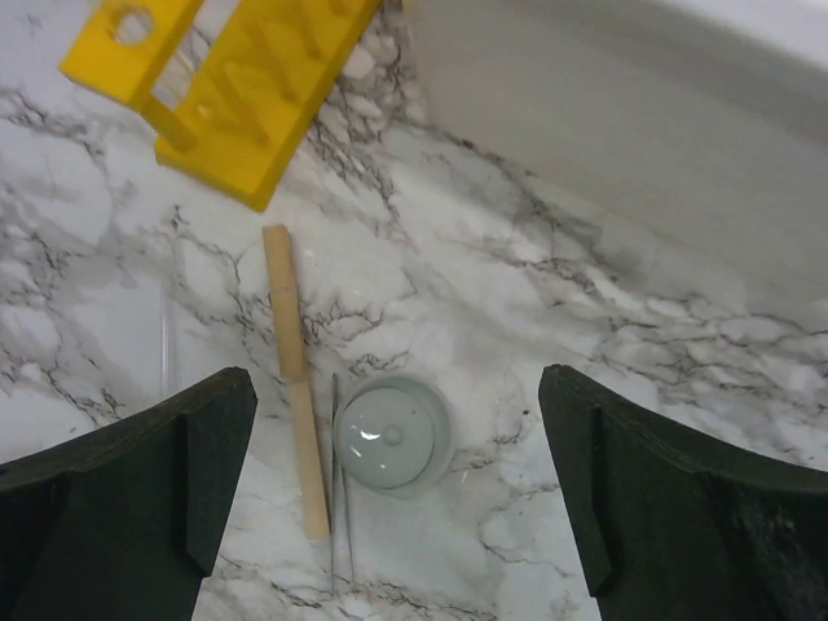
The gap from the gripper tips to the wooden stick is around 15.4 cm.
